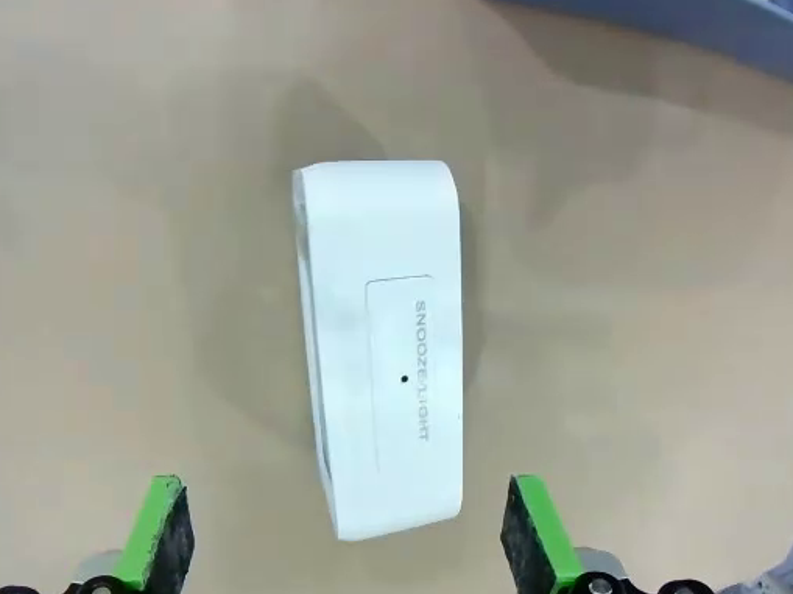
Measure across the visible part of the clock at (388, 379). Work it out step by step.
Physical size ≈ 12.5 cm
Endpoints: (373, 160), (400, 531)
Size in pixels = √((400 - 373)² + (531 - 160)²) = 372 px
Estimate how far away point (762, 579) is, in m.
0.65
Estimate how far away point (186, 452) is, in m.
0.25
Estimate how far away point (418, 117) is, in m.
0.22
